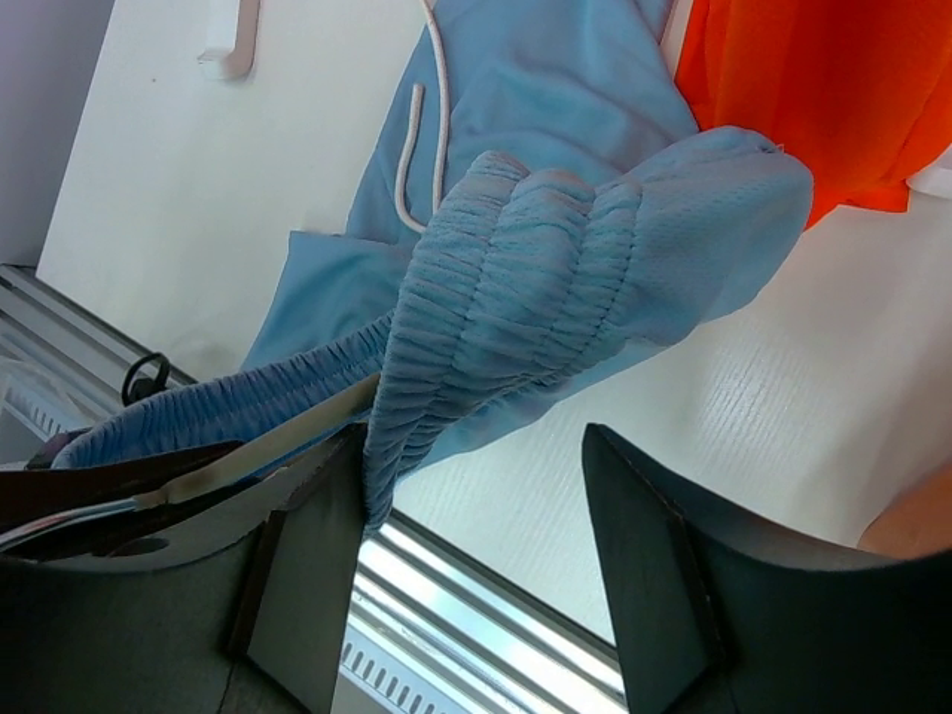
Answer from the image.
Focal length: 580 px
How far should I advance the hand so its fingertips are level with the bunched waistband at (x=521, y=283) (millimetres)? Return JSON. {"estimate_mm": 9}
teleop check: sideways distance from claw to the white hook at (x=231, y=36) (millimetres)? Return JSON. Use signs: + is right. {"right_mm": -187}
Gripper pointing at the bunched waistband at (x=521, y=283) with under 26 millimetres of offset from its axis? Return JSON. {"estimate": false}
